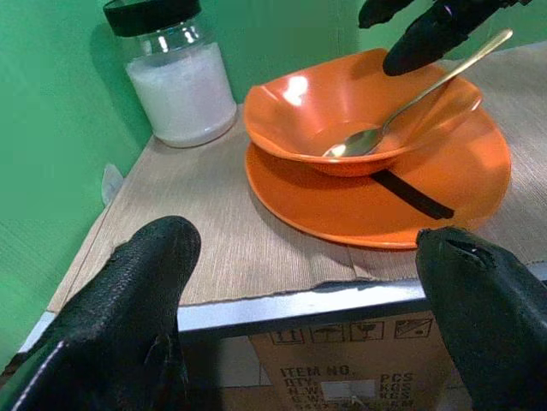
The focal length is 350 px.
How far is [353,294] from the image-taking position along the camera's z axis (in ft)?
0.72

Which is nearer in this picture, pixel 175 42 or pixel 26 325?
pixel 26 325

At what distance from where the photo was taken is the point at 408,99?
1.024 feet

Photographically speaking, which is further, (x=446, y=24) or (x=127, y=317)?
(x=446, y=24)

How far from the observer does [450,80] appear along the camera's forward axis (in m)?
0.28

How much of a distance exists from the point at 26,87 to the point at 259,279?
0.23 meters

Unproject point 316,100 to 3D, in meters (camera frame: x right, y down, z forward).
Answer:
(0.043, -0.105, 0.350)

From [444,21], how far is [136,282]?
278mm

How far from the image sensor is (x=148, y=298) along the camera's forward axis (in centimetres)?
6.9

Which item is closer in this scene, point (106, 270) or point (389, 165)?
point (106, 270)

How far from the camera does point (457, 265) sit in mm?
79

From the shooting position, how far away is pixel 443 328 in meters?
0.09

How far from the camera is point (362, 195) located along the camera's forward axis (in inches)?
10.87

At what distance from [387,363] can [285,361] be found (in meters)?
0.17

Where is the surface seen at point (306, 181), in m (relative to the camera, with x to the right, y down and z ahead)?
(0.028, -0.021, 0.300)

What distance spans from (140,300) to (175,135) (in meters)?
0.35

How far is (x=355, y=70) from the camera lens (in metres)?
0.34

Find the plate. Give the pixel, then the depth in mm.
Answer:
[384,215], 256 mm
